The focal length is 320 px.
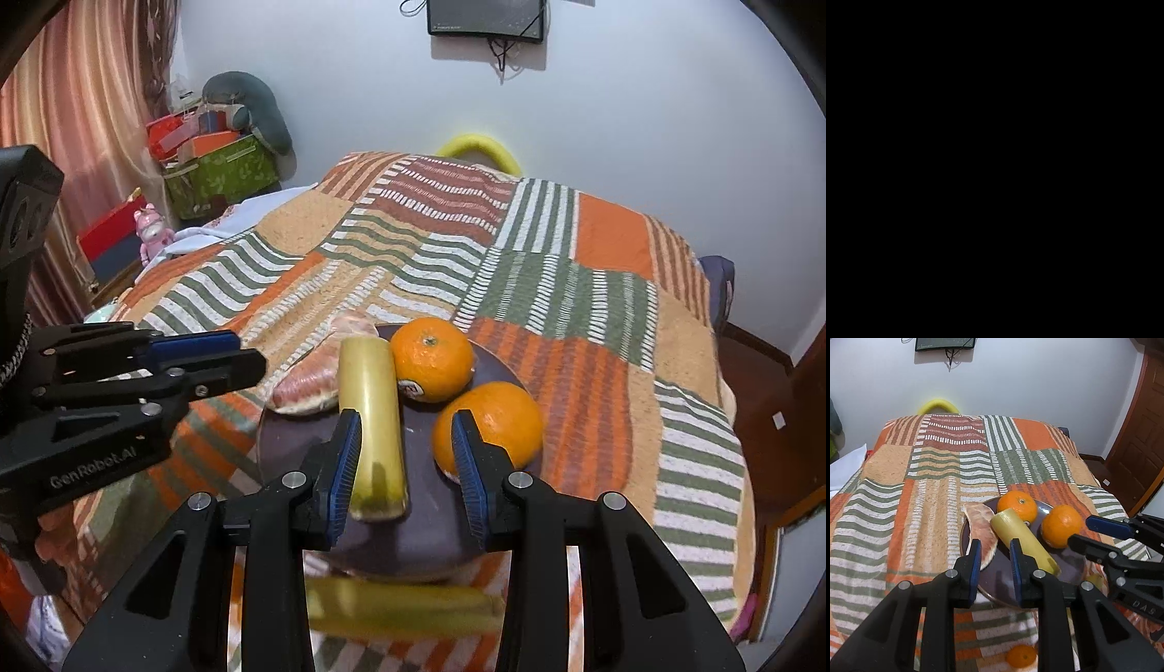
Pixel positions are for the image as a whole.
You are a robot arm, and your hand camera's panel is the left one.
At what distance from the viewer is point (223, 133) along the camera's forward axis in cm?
102.7

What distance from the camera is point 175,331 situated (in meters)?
0.270

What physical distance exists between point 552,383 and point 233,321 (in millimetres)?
295

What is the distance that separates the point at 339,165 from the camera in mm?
556

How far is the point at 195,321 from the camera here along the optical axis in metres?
0.280

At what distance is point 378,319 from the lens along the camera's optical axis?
0.975 ft

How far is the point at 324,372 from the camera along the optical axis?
0.216 meters

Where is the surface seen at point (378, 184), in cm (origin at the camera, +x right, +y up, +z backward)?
(-3.9, 23.4, -43.2)

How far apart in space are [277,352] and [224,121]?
146.4cm

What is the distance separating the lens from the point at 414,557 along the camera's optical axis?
154 mm

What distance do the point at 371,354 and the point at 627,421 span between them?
0.213m

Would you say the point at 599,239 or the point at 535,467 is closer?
the point at 535,467

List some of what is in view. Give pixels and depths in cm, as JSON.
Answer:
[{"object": "dark round plate", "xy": [439, 543], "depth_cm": 16.0}, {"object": "pink pomelo wedge", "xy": [310, 386], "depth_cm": 21.1}, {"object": "cushion", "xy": [269, 112], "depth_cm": 106.1}]

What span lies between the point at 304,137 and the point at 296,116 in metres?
0.121

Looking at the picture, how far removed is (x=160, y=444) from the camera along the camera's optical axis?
0.220 ft

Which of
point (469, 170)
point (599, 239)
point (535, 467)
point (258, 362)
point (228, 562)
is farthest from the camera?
point (469, 170)

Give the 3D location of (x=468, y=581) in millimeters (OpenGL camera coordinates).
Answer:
(38, -139, -146)

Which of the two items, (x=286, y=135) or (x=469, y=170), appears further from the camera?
(x=286, y=135)
